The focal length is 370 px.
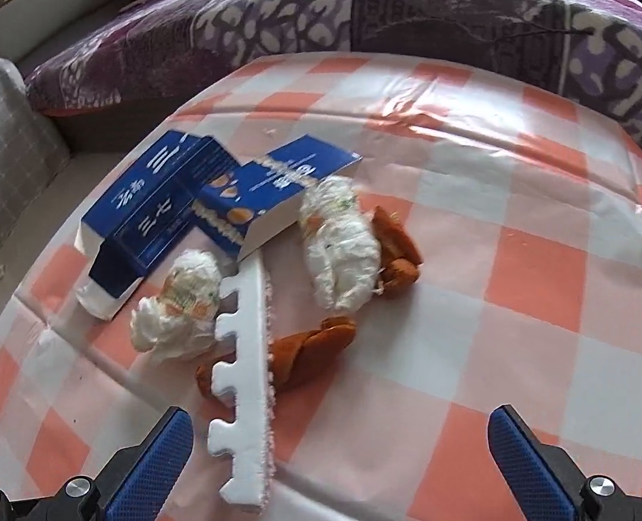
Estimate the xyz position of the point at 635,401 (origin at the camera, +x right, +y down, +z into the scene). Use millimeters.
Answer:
(158, 64, 121)

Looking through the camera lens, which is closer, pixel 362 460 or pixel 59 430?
pixel 362 460

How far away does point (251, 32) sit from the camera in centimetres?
46.5

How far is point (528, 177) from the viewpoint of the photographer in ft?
0.695

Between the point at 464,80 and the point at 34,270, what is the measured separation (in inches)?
17.90

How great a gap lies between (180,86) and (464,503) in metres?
0.717

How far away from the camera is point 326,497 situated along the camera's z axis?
132mm

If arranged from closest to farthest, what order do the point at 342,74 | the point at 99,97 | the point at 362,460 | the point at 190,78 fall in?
the point at 362,460 → the point at 342,74 → the point at 190,78 → the point at 99,97

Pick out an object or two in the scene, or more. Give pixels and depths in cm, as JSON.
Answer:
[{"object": "large blue carton", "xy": [154, 208], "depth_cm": 22.9}, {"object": "checked tablecloth", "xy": [549, 279], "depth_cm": 17.3}, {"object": "white foam strip", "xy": [242, 384], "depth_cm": 14.5}, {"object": "smaller blue box", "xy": [271, 191], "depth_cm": 21.2}]

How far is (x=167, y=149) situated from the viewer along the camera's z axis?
25.5 centimetres

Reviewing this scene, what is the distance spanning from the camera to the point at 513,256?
186mm

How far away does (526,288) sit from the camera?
17.3 centimetres

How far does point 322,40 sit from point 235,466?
0.490m

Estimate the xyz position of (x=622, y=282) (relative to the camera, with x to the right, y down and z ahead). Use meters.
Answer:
(0.174, 0.006, 0.158)

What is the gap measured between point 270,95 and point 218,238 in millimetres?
196

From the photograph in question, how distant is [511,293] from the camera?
17.3 centimetres

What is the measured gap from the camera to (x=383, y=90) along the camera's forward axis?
30.5 centimetres

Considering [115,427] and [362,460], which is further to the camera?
[115,427]
